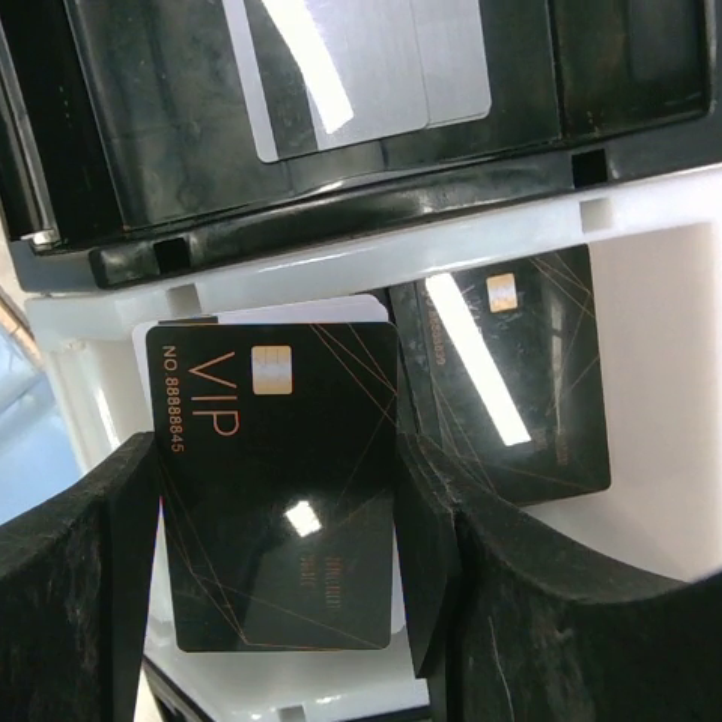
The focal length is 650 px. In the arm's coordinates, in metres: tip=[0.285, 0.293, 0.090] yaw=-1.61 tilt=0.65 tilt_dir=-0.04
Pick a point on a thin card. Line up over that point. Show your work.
Thin card: at (273, 394)
Where the gripper would land: (282, 445)
Offset right in the image ≈ -0.002 m
Offset up in the image ≈ 0.014 m
Image right, in the arm's axes = (cos(yaw), sin(yaw)) = (cos(-1.61), sin(-1.61)) = (-0.039, -0.999)
Image up, in the arm's axes = (-sin(yaw), cos(yaw)) = (0.999, -0.039)
Move = offset right · image right + offset up · image up = -0.002 · (-0.039, -0.999) + 0.014 · (0.999, -0.039) = (0.014, 0.001) m
Target = tip + move = (0.285, 0.293) + (0.014, 0.001) = (0.299, 0.294) m
Distance to move = √(0.014² + 0.001²) = 0.014 m
Lined up before moving (within 0.02 m)? 0.014 < 0.02, so yes
